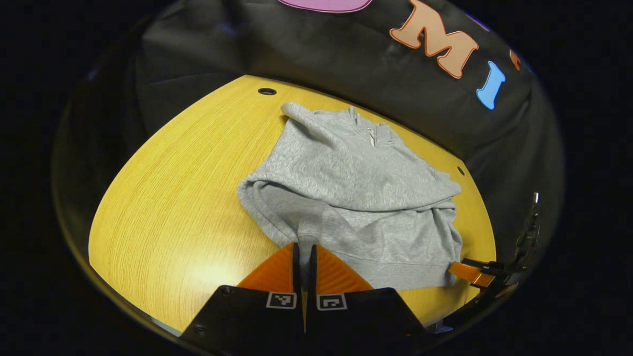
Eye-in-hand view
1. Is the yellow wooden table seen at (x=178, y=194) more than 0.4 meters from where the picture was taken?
no
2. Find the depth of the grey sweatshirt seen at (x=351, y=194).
0.237 meters
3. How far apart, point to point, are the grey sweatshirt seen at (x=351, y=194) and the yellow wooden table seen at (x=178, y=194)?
0.242 meters
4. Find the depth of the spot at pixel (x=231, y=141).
0.269 meters
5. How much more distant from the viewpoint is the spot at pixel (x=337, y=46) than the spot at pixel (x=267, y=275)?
0.257 meters
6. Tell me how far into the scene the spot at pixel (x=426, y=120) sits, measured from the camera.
0.483 meters
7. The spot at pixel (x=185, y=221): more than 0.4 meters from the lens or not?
no
